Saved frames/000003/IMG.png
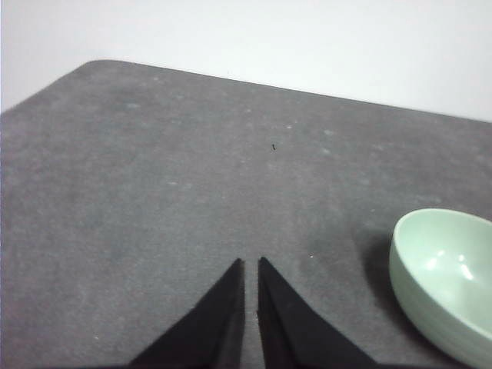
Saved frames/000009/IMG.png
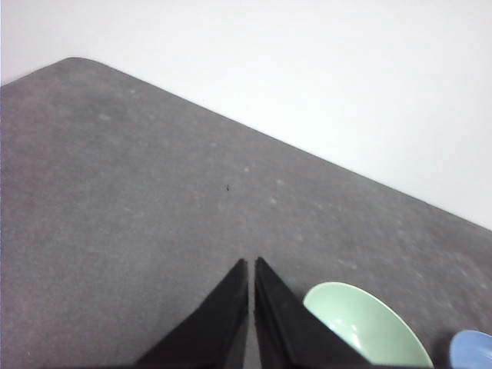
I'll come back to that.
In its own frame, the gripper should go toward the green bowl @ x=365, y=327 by 0.117 m right and 0.194 m down.
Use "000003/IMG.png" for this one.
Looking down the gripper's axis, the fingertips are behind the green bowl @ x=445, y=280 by 0.146 m.
